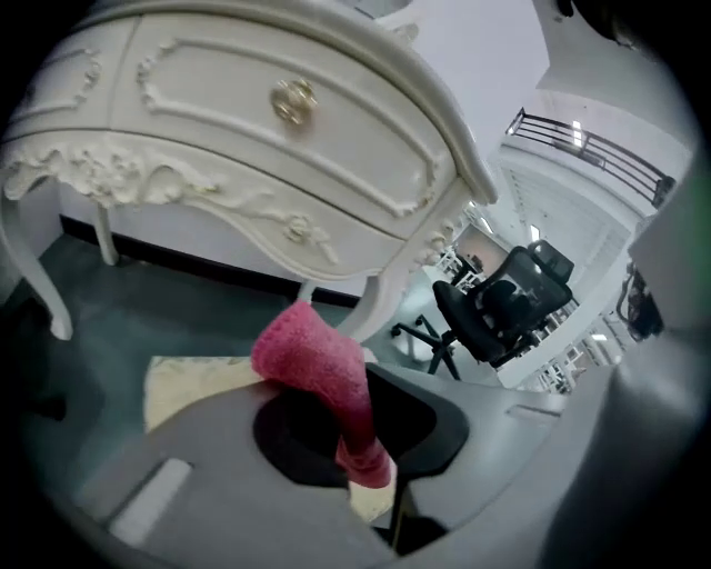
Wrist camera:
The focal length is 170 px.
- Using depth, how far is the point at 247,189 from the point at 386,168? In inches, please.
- 5.2 in
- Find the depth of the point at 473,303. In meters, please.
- 1.069 m
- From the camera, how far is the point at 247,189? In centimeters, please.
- 12.9 cm
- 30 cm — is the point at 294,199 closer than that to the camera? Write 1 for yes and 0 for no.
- 1
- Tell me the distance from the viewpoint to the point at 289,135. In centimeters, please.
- 10.6 cm
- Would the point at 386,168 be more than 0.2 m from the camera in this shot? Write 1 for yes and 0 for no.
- 0
